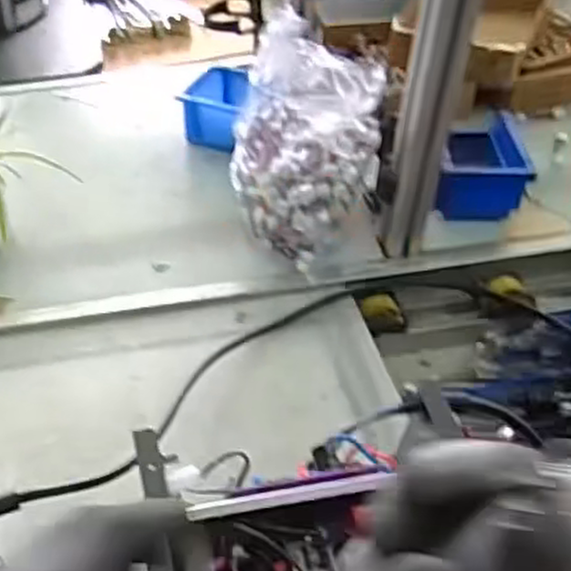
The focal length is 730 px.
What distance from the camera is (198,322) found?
769mm

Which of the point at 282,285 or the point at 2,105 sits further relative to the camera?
the point at 2,105

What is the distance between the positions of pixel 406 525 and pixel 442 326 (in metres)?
0.61

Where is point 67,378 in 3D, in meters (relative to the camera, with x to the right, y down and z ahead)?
(-0.215, 0.092, 0.704)

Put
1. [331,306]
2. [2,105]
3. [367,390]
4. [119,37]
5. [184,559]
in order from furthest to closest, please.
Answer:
[119,37] → [2,105] → [331,306] → [367,390] → [184,559]

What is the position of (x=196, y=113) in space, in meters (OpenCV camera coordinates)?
(-0.120, -0.230, 0.989)

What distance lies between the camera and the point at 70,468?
0.64 meters

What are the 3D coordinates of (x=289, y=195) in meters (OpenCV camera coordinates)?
(0.003, -0.093, 0.777)

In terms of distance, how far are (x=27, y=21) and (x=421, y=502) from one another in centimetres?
126.8

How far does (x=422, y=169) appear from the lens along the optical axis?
784mm

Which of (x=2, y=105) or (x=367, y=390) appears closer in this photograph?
(x=367, y=390)

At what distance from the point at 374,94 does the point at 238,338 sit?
283 mm

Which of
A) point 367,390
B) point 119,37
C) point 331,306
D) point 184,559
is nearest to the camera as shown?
point 184,559

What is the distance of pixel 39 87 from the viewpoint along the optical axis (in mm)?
1092

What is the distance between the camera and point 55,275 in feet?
2.66

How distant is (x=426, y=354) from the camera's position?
0.85 m

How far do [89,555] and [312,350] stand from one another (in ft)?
1.56

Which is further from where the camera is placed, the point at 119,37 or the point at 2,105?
the point at 119,37

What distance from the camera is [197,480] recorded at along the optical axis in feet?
1.54

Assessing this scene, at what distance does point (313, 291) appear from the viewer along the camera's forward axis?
80.4cm

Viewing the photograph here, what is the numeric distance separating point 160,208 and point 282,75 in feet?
0.68

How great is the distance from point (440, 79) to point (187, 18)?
88.0 centimetres

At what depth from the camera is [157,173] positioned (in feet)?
3.08
